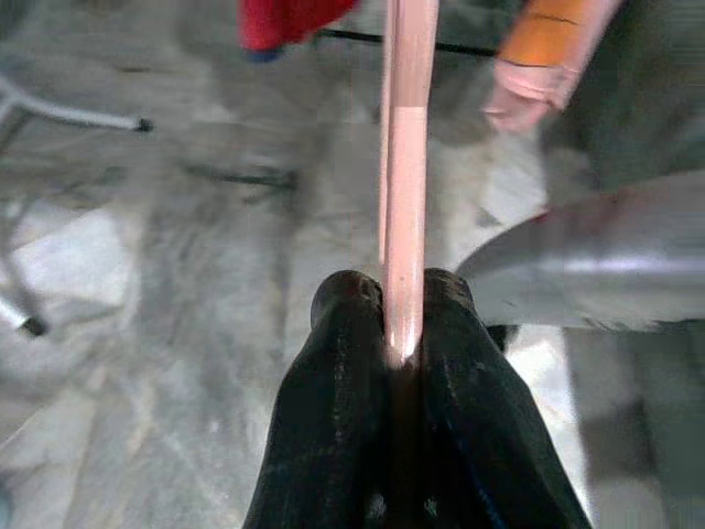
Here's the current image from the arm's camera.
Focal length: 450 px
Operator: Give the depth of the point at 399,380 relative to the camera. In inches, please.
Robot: Around 2.8 in.
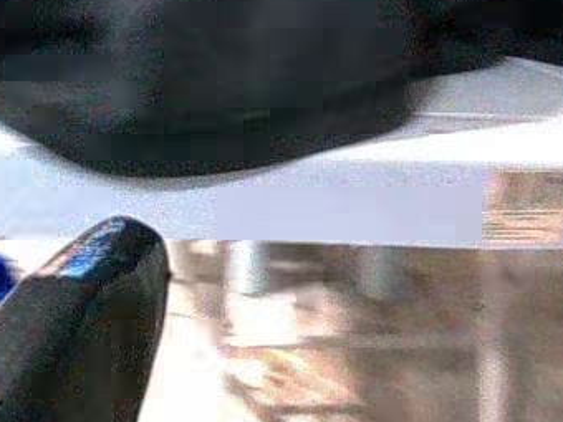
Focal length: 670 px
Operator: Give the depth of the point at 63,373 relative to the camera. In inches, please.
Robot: Around 2.6 in.
